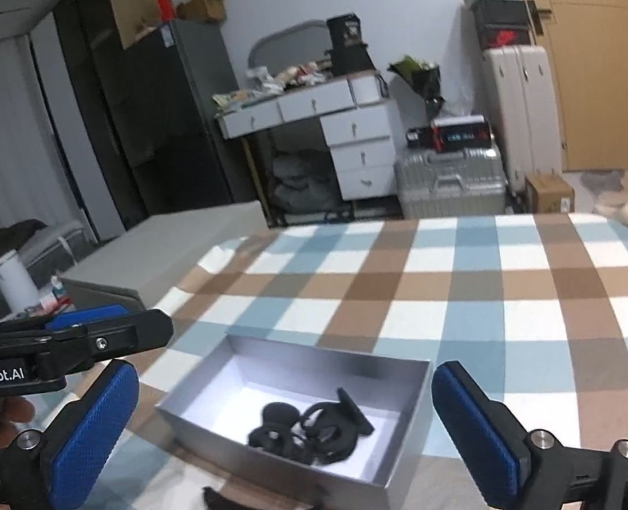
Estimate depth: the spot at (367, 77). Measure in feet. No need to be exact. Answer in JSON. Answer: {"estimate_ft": 5}
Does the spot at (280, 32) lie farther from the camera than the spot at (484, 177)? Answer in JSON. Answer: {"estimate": true}
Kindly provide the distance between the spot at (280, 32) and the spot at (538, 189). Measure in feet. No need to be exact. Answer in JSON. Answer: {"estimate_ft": 6}
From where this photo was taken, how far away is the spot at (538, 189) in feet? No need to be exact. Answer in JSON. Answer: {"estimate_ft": 4}
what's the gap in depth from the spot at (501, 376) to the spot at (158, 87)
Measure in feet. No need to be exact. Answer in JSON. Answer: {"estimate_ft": 5}
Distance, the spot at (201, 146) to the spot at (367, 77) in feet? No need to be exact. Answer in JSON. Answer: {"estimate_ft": 3}
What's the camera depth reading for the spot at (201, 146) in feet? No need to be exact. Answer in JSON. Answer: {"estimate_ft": 7}
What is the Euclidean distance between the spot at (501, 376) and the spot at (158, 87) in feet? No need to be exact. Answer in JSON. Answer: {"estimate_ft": 8}
